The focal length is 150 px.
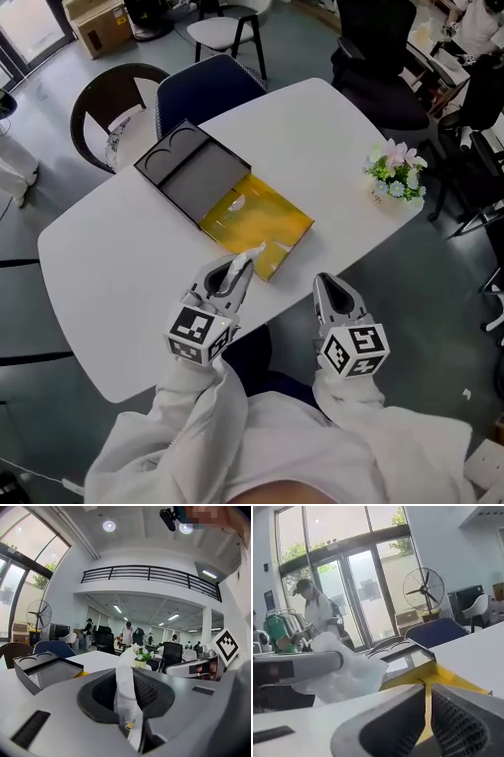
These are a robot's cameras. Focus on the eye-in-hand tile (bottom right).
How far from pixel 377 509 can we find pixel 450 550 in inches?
84.18

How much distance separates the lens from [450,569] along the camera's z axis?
9.693ft

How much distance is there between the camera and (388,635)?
376.9cm

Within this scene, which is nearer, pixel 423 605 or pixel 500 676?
pixel 500 676

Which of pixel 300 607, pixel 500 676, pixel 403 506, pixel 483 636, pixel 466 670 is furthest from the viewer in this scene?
pixel 300 607

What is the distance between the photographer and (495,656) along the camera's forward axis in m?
0.37

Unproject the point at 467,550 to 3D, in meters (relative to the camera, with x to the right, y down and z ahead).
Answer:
(2.010, -1.919, 2.789)

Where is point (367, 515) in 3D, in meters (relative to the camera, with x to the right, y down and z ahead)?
(-0.455, -2.813, 3.210)

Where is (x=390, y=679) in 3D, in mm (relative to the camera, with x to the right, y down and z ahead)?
(28, 131, 406)

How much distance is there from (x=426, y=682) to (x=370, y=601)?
132.18 inches

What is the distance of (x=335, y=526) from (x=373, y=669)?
14.017ft

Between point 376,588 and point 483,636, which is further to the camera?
point 376,588

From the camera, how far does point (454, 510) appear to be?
2512 millimetres

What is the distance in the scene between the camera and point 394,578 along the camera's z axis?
343.5 cm

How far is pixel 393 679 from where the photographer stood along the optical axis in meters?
0.41

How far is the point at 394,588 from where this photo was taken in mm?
3486

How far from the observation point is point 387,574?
11.307 feet

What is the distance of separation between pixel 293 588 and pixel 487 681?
445.7cm

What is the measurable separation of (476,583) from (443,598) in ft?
3.29

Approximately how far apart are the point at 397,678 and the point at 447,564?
336.6 cm

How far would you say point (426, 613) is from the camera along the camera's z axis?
9.907 ft

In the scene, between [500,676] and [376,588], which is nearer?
[500,676]

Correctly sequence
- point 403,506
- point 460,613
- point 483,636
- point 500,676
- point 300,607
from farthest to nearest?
point 300,607 > point 403,506 > point 460,613 > point 483,636 > point 500,676
